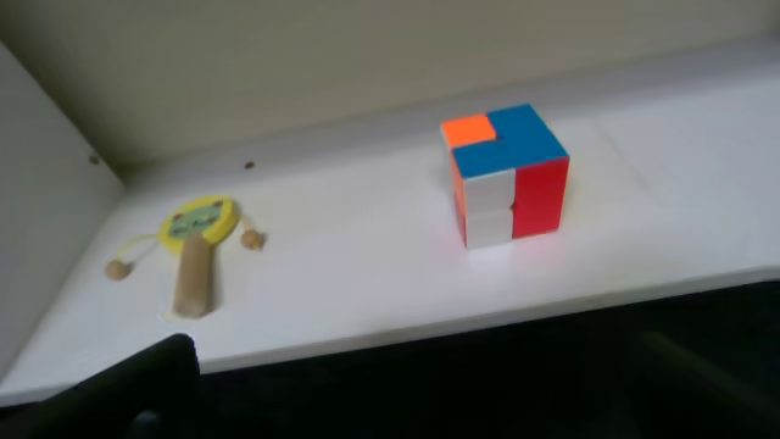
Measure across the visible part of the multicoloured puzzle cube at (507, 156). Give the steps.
Real size ~ 7.1 cm
Edge pixels: (498, 111), (523, 237)
Size in pixels = sqrt((523 - 498)**2 + (237 - 111)**2) = 128 px
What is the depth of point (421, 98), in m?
0.338
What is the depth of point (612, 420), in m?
0.227
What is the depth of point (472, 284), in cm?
20.8
